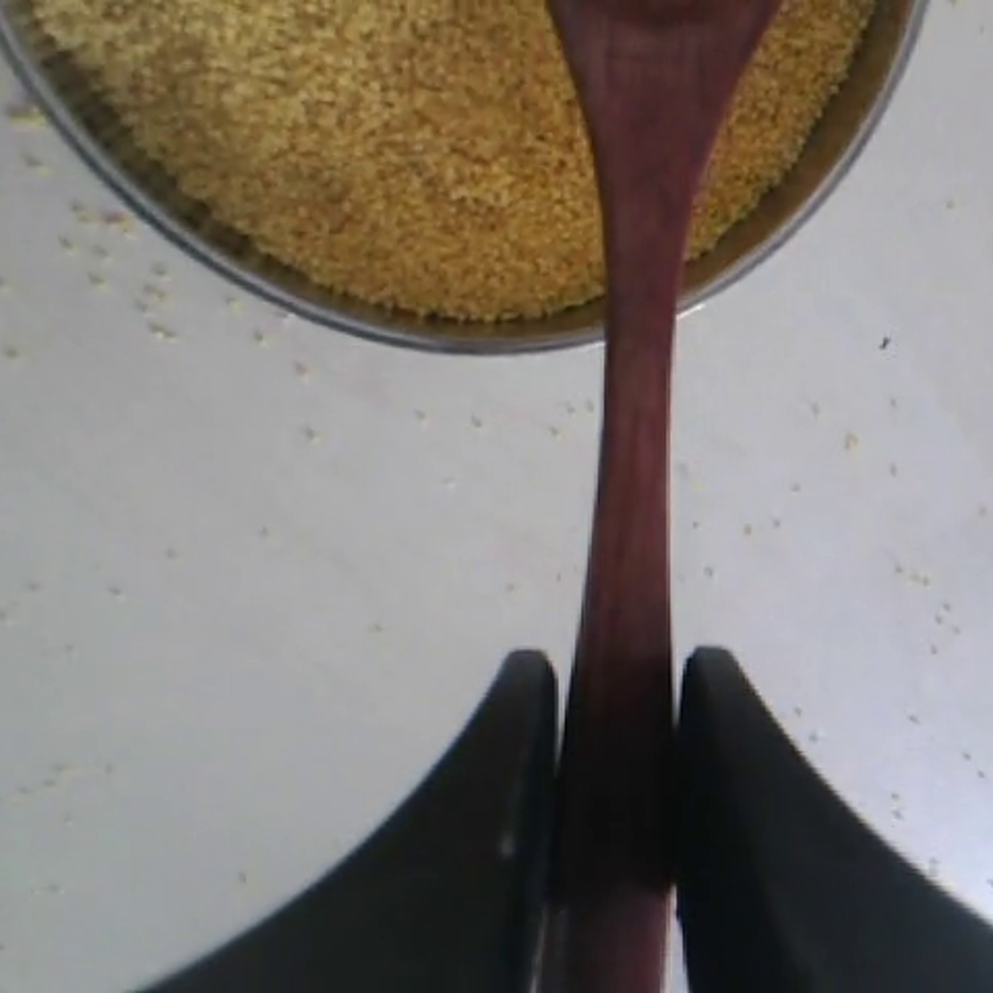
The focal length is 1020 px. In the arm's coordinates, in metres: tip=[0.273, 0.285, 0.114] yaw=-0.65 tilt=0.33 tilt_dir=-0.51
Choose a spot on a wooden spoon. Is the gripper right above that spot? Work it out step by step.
Wooden spoon: pixel (656, 63)
Where the gripper would land: (440, 434)
Offset right in the image ≈ 0.005 m
Offset up in the image ≈ 0.073 m
Image right, in the arm's axes = (cos(yaw), sin(yaw)) = (cos(-0.65), sin(-0.65)) = (0.796, -0.605)
Image up, in the arm's axes = (-sin(yaw), cos(yaw)) = (0.605, 0.796)
Move = offset right · image right + offset up · image up = 0.005 · (0.796, -0.605) + 0.073 · (0.605, 0.796) = (0.048, 0.055) m
Goal = tip + move = (0.273, 0.285) + (0.048, 0.055) = (0.321, 0.340) m
Distance to move = √(0.048² + 0.055²) = 0.073 m
Lined up (within 0.02 m)? 0.073 ≥ 0.02, so no
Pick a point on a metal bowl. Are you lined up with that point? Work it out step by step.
Metal bowl: pixel (63, 92)
Where the gripper would land: (440, 434)
Offset right in the image ≈ -0.057 m
Offset up in the image ≈ 0.070 m
Image right, in the arm's axes = (cos(yaw), sin(yaw)) = (cos(-0.65), sin(-0.65)) = (0.796, -0.605)
Image up, in the arm's axes = (-sin(yaw), cos(yaw)) = (0.605, 0.796)
Move = offset right · image right + offset up · image up = -0.057 · (0.796, -0.605) + 0.070 · (0.605, 0.796) = (-0.003, 0.090) m
Goal = tip + move = (0.273, 0.285) + (-0.003, 0.090) = (0.270, 0.375) m
Distance to move = √((-0.003)² + 0.090²) = 0.090 m
Lined up (within 0.02 m)? 0.090 ≥ 0.02, so no
